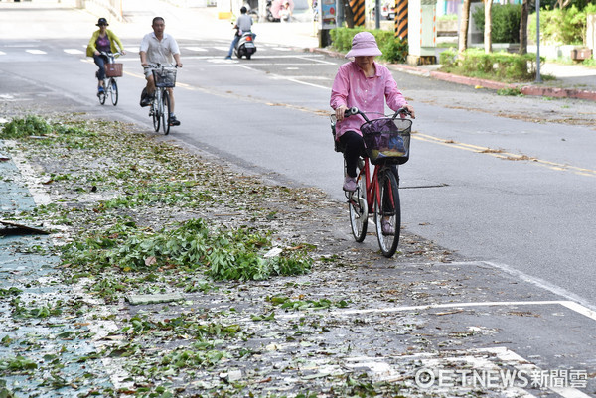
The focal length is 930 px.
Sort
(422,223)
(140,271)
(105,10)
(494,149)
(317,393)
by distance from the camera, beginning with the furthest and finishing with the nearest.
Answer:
(105,10)
(494,149)
(422,223)
(140,271)
(317,393)

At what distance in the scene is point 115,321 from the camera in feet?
20.1

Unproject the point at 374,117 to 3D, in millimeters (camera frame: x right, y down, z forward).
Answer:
(669, -708, 8117)

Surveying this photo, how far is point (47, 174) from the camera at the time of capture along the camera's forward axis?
40.3 feet

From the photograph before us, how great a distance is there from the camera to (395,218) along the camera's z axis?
7648 mm

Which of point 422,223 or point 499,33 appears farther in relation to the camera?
point 499,33

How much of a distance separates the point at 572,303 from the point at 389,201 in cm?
196

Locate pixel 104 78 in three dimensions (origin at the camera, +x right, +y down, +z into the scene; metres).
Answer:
(-4.62, -2.87, 22.31)

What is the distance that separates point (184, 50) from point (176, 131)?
26.1 meters

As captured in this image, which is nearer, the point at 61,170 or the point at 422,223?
the point at 422,223

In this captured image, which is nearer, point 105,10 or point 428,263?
point 428,263

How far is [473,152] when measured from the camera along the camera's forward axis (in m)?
14.2

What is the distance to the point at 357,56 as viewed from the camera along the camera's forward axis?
8055 millimetres

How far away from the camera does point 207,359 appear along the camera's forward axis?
17.5ft

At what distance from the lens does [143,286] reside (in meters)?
6.96

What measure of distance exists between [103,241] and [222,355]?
3183mm

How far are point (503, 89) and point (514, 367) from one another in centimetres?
2052

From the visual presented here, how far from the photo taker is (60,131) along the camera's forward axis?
16.7 metres

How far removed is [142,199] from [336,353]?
5526 mm

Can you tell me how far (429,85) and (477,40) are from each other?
1109cm

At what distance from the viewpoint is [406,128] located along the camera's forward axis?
24.7 ft

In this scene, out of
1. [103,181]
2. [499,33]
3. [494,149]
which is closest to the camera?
[103,181]

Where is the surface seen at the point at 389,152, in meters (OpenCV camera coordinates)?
(0.75, -0.38, 7.59)
